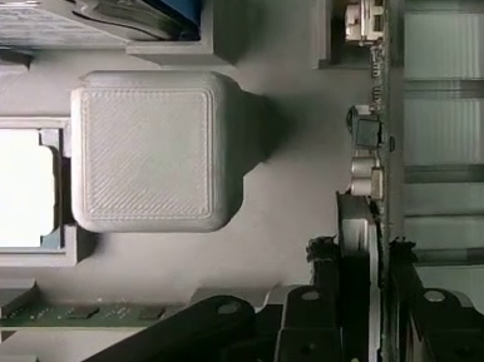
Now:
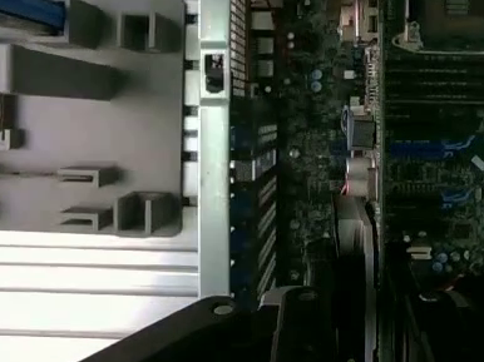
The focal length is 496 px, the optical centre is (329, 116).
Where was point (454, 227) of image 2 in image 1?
out of view
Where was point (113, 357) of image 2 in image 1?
on the gripper
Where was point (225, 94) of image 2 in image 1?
out of view
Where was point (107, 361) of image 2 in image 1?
on the gripper
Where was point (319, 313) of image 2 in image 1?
on the gripper
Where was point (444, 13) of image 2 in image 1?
out of view
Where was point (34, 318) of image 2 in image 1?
out of view
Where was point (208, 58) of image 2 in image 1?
out of view
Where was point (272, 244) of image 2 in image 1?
out of view
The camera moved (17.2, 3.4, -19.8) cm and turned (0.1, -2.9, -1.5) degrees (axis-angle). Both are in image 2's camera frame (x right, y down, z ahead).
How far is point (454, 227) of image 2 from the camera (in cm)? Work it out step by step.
Match in image 1: out of view, so can't triangulate
Depth by eye ≈ 40.1 cm
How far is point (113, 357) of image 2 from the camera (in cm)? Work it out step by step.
Match in image 1: it moves with the camera, so can't triangulate
Depth by eye ≈ 8.2 cm
